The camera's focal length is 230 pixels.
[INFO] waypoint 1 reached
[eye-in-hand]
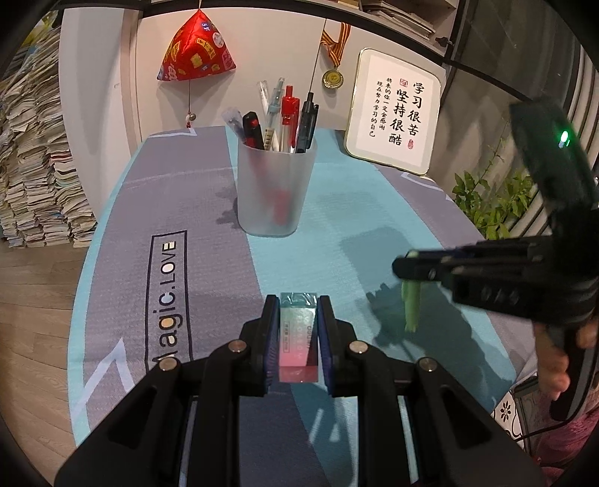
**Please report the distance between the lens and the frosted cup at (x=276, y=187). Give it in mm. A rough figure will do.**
190 mm, roughly.

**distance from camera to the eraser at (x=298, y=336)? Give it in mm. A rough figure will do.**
Roughly 109 mm from the viewpoint.

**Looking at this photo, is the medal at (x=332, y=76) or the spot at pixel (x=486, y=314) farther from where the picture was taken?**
I think the medal at (x=332, y=76).

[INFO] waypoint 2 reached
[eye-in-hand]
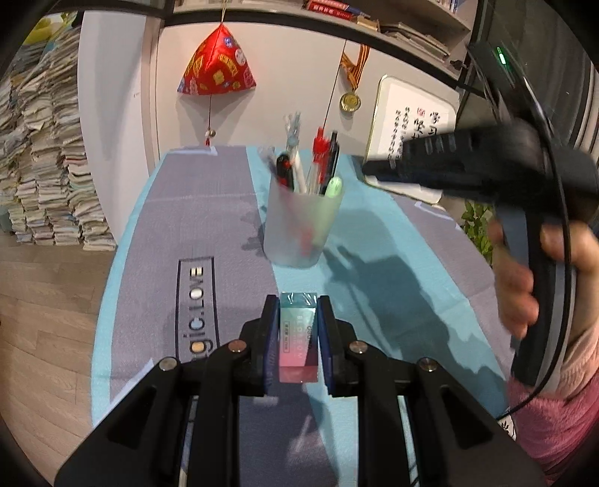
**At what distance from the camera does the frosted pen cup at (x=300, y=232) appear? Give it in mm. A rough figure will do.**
Its depth is about 214 mm.

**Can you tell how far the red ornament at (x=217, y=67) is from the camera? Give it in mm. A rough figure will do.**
It's 349 mm away.

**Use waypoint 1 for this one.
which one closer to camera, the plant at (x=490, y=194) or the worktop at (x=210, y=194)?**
Closer: the worktop

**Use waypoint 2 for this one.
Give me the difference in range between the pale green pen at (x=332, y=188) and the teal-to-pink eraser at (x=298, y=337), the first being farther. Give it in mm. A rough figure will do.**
Something like 94 mm.

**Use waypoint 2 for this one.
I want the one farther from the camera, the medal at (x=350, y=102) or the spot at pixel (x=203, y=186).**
The medal at (x=350, y=102) is the farther one.

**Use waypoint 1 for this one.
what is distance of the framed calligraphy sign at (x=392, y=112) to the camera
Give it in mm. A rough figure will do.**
I'd estimate 368 mm.

